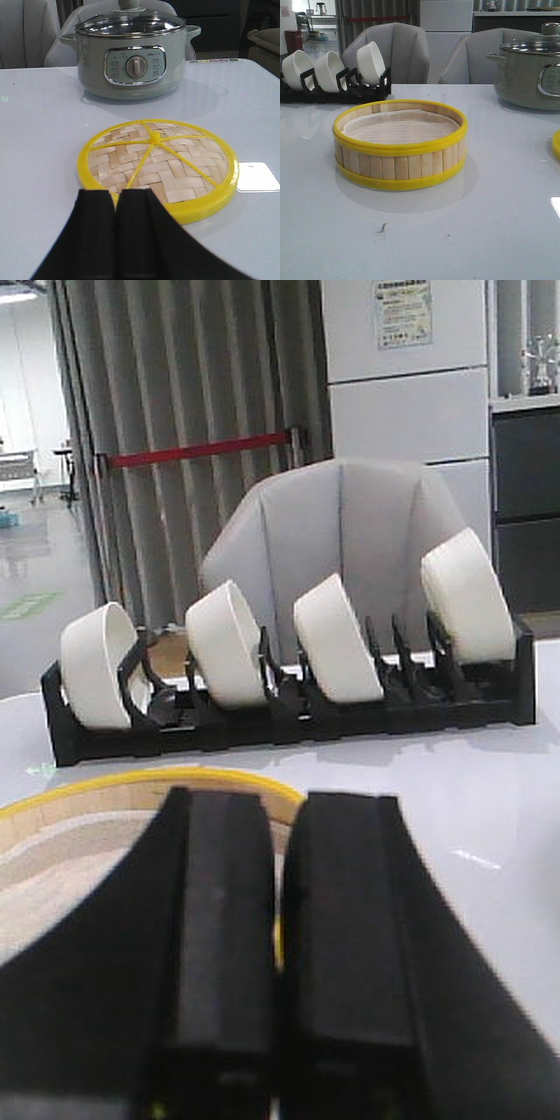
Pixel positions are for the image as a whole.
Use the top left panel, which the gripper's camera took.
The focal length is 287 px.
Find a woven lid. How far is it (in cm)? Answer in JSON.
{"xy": [158, 165], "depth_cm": 35.7}
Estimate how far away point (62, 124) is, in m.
0.542
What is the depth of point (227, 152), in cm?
39.3
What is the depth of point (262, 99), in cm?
59.2
